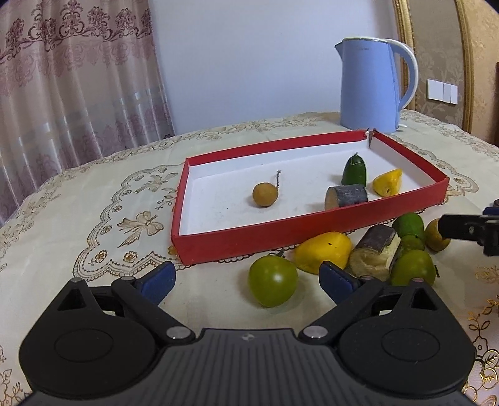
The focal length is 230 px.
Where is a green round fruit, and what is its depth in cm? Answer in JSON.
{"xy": [273, 276], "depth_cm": 14.7}
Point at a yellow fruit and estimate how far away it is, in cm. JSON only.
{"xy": [387, 185], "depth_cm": 23.6}
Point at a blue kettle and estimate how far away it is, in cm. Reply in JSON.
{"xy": [371, 102], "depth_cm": 43.7}
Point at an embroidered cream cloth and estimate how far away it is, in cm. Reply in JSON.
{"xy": [97, 223], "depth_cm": 28.3}
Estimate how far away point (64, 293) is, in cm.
6.9
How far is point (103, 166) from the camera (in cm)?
50.6
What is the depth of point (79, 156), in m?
0.80
